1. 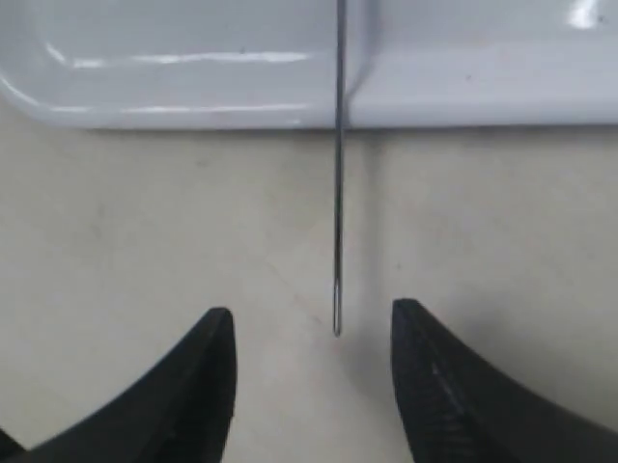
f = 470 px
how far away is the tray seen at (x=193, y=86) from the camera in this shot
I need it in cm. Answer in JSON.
{"answer_cm": 14.1}
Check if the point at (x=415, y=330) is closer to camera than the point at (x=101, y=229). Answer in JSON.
{"answer": true}
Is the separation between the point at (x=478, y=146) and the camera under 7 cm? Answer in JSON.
{"answer": false}
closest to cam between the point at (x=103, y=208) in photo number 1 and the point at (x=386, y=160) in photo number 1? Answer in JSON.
{"answer": "point at (x=386, y=160) in photo number 1"}
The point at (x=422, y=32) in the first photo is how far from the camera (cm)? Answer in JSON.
{"answer_cm": 12.4}
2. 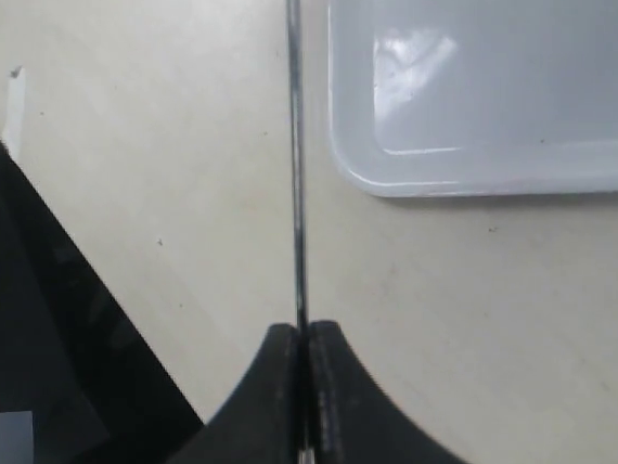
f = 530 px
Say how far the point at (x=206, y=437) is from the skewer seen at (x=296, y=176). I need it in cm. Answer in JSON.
{"answer_cm": 19.2}
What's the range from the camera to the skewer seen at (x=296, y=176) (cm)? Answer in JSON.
{"answer_cm": 25.8}
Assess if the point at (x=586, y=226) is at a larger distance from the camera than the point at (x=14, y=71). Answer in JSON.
{"answer": false}
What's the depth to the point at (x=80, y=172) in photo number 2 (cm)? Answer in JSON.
{"answer_cm": 34.5}
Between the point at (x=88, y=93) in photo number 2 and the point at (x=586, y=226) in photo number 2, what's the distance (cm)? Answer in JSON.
{"answer_cm": 29.7}
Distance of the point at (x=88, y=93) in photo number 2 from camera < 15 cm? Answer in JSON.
{"answer": false}
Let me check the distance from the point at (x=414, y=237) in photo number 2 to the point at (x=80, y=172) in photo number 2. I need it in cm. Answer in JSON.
{"answer_cm": 23.0}
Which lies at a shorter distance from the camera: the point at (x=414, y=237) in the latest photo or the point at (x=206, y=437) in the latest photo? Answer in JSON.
{"answer": "point at (x=206, y=437) in the latest photo"}
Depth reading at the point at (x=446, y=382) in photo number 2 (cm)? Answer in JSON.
{"answer_cm": 21.8}
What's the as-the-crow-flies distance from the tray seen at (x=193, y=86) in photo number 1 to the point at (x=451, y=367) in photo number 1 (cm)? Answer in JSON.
{"answer_cm": 10.4}
